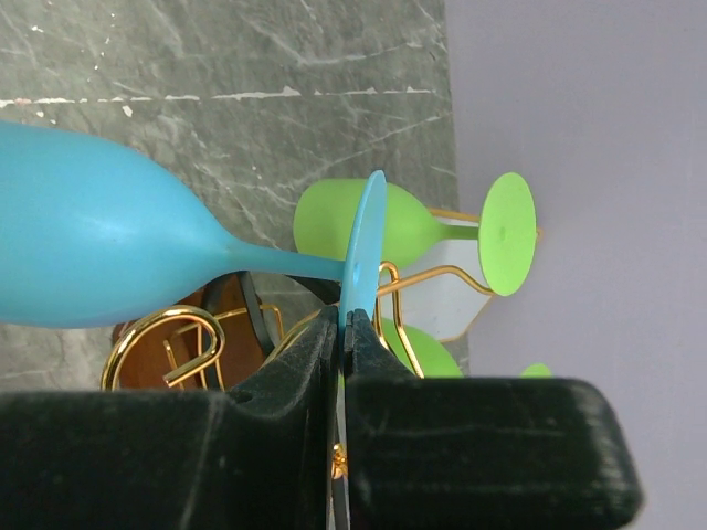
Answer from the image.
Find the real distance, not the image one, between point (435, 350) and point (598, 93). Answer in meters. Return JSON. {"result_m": 0.369}
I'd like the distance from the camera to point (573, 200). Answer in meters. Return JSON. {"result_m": 0.551}
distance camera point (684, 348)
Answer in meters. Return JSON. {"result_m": 0.500}
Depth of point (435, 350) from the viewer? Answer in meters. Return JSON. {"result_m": 0.369}
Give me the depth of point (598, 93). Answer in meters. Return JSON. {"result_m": 0.501}
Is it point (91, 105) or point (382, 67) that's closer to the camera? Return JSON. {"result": "point (91, 105)"}
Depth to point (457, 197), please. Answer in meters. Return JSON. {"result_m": 0.675}
